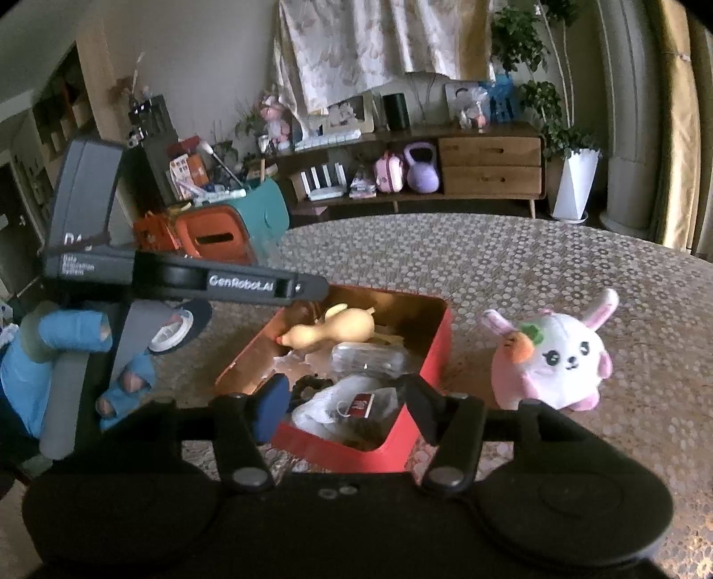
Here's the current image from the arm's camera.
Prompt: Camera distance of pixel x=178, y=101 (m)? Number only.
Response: 1.990

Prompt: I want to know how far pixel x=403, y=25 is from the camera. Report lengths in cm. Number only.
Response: 122.5

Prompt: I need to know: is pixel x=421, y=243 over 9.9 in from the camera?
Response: yes

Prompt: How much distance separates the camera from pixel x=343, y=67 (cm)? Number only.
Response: 148.4

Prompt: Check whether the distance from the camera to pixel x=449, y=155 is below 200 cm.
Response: yes

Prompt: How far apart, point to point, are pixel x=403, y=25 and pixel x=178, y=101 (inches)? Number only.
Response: 70.8

